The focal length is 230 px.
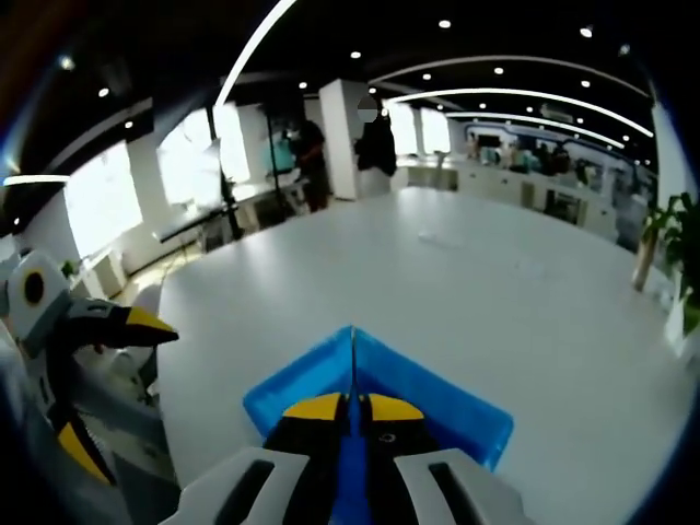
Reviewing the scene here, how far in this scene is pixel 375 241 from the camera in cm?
52.9

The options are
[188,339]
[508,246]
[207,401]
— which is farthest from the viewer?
[508,246]

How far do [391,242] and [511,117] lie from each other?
579.9 centimetres

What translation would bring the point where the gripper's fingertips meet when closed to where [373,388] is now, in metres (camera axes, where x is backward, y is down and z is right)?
(-0.078, 0.041, 0.016)

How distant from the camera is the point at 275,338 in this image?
28.6 centimetres

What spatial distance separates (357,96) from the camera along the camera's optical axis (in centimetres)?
292.3

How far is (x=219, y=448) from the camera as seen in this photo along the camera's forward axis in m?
0.15

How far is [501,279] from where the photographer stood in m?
0.34

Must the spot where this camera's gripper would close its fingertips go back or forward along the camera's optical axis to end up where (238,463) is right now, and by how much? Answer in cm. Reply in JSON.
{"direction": "back", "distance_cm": 8.0}

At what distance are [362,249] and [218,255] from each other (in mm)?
417

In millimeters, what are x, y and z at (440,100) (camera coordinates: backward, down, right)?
(-3718, -3986, 1934)

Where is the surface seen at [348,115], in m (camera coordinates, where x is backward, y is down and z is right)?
(-3.002, -2.605, -0.067)

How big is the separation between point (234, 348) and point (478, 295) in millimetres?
355

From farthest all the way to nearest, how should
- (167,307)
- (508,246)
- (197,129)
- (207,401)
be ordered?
1. (197,129)
2. (508,246)
3. (167,307)
4. (207,401)

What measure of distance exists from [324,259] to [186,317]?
0.30 metres

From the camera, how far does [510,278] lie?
0.34m

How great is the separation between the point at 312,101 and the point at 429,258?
4.59m

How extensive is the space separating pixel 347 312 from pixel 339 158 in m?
3.82

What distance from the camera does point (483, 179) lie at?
1.95 meters

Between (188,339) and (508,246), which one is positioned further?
(508,246)

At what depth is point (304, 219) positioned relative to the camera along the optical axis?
770mm

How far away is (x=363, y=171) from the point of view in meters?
1.72

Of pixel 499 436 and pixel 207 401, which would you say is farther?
pixel 207 401

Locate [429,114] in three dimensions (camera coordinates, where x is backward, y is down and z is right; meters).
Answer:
(-4.344, -4.014, 1.851)

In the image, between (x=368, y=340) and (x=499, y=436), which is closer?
(x=499, y=436)

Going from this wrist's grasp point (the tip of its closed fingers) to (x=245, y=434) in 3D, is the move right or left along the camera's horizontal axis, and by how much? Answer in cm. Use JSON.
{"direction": "left", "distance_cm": 10.6}

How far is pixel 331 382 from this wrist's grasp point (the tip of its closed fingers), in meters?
0.10
